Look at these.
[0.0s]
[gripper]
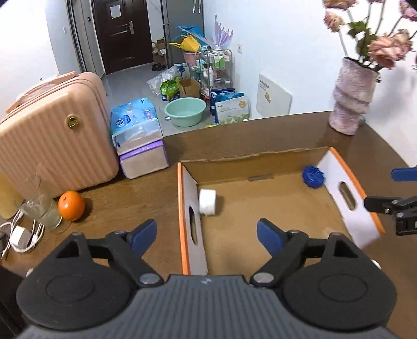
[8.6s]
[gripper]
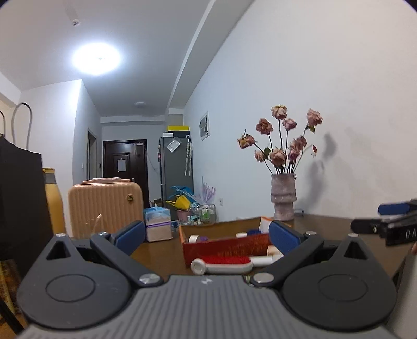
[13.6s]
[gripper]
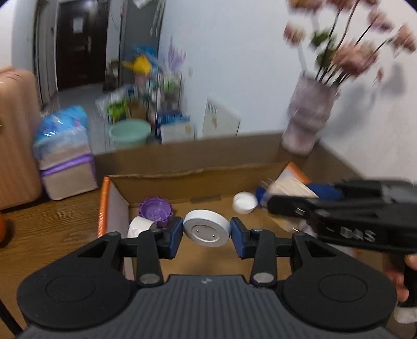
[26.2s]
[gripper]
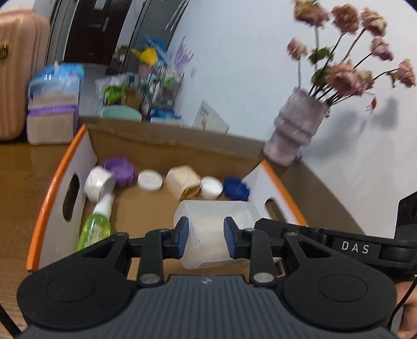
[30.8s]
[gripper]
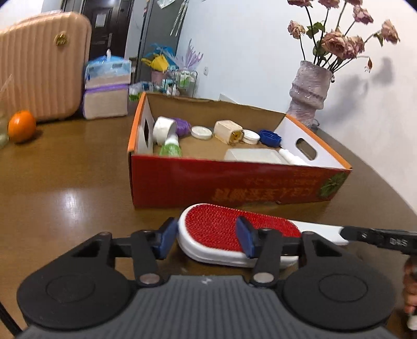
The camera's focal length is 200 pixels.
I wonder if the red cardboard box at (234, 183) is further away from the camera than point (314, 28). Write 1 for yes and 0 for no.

0

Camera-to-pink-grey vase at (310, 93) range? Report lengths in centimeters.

54.8

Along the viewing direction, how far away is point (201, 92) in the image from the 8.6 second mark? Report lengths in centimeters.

280.7

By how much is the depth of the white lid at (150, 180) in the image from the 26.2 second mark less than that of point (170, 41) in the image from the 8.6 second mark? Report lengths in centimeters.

171.6

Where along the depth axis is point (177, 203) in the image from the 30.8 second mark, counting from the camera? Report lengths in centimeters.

20.9

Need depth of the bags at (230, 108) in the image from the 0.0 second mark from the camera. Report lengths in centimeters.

163.2

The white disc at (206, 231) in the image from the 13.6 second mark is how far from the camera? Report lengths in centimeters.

14.3

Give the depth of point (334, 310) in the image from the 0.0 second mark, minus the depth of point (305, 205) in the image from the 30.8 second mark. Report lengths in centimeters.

-23.6

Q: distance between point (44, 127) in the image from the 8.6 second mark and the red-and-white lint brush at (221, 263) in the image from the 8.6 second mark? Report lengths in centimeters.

330.3

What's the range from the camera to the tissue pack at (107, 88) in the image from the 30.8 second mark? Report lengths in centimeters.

34.0

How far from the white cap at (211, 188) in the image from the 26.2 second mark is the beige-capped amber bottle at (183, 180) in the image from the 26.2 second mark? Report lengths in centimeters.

6.2

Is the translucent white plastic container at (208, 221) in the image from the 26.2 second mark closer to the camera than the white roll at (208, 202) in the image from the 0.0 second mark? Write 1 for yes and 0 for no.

1

